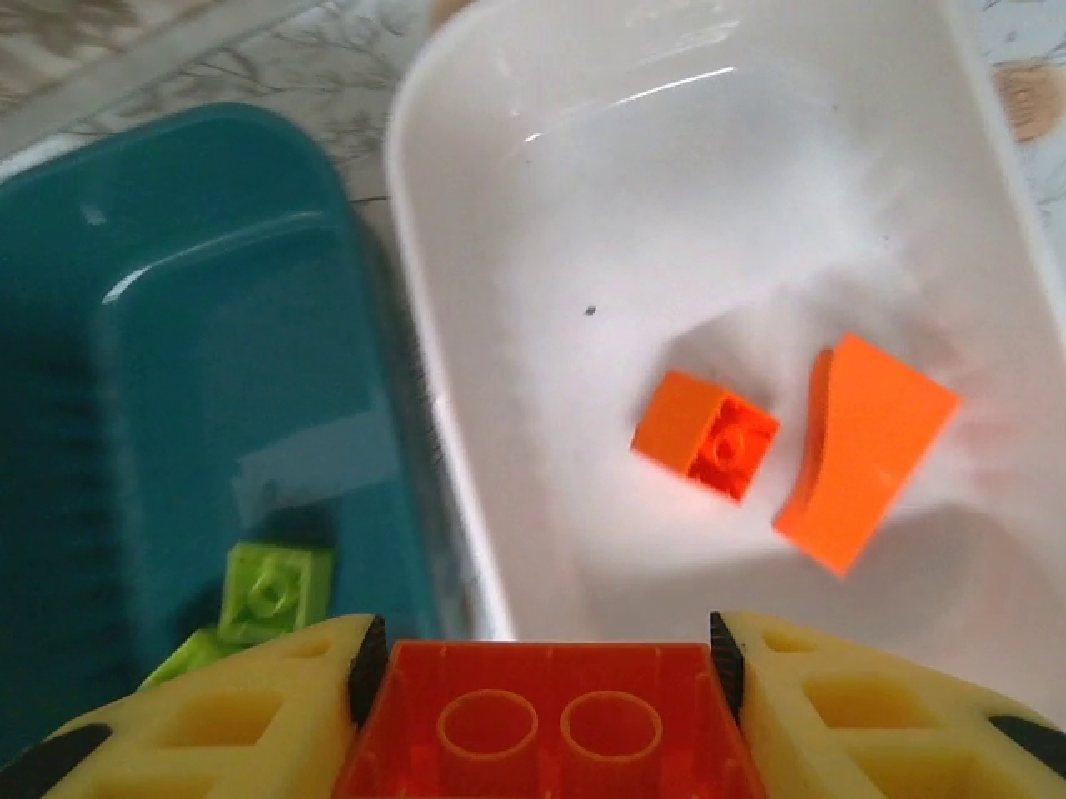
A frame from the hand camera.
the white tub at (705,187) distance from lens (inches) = 9.4
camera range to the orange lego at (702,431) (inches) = 8.1
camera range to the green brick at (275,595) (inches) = 9.4
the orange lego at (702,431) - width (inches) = 1.6
